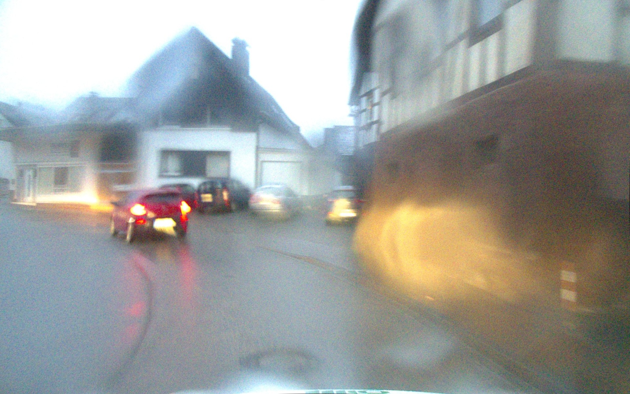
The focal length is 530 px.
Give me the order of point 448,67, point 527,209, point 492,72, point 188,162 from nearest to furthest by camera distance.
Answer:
point 527,209 → point 492,72 → point 448,67 → point 188,162

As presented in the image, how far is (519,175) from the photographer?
7.04 meters

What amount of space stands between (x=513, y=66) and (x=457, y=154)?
1912 mm

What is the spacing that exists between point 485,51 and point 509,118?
1.41 meters

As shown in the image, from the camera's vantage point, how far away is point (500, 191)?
7520 millimetres

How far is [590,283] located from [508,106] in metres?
2.43

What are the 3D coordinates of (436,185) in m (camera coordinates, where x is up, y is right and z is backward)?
(0.14, 2.12, -9.62)

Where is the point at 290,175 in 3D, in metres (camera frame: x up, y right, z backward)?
(0.93, -1.59, -28.64)

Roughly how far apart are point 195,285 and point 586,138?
240 inches

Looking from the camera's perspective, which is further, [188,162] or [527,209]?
[188,162]

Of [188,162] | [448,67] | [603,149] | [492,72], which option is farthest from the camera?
[188,162]

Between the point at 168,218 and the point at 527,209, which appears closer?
the point at 527,209

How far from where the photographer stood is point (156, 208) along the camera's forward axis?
1450 cm

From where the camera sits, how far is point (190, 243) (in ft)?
48.3

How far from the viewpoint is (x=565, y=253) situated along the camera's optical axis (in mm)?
6390

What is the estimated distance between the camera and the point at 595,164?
641cm

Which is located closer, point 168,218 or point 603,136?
point 603,136

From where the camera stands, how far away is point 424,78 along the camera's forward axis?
10348mm

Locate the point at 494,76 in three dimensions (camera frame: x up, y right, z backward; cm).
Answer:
(162, 254, -768)

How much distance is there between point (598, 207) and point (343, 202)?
47.5 ft

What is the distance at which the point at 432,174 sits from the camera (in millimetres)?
9962

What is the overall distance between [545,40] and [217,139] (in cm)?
2421

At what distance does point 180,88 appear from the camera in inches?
1167
